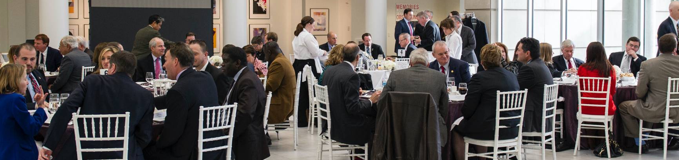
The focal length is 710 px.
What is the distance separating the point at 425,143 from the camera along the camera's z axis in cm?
478

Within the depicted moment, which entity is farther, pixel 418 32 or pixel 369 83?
pixel 418 32

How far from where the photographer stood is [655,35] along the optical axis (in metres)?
10.3

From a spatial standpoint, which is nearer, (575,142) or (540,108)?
(540,108)

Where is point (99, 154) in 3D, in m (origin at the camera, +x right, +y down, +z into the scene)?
(-1.36, 0.42, 4.03)

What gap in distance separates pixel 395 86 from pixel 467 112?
2.11ft

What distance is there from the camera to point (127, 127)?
3.91 metres

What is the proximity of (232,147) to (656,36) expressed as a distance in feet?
22.7

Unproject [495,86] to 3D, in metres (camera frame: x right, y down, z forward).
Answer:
(1.13, 0.05, 5.14)

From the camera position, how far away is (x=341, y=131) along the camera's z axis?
5.32 m

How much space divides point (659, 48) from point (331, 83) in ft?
10.8

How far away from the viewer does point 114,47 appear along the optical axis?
286 inches

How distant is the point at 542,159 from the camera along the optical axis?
559cm

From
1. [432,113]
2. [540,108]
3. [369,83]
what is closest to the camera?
[432,113]

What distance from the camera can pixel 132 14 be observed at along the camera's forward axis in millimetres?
11883

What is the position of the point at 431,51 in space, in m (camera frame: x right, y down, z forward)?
(1.46, -0.46, 11.28)

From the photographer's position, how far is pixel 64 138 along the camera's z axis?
4193 mm

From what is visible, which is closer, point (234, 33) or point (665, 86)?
point (665, 86)

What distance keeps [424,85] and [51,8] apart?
7.56 metres

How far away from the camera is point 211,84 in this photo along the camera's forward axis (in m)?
4.44

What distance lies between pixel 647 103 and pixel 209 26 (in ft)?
26.2

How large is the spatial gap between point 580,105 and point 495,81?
179cm

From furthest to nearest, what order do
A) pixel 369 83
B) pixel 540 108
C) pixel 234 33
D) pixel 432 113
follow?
pixel 234 33 → pixel 369 83 → pixel 540 108 → pixel 432 113
